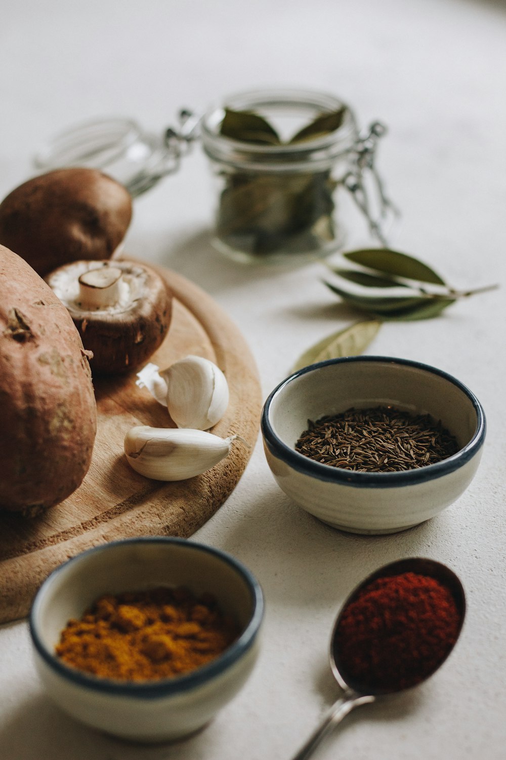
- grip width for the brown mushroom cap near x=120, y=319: 53 millimeters
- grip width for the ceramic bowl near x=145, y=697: 73 millimeters
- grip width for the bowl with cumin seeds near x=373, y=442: 85 millimeters
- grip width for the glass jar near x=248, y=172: 89 millimeters
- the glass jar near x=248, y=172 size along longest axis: 179 millimeters
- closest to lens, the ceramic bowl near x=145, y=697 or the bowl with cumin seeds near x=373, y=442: the ceramic bowl
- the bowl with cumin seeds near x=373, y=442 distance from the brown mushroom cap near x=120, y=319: 119 millimeters
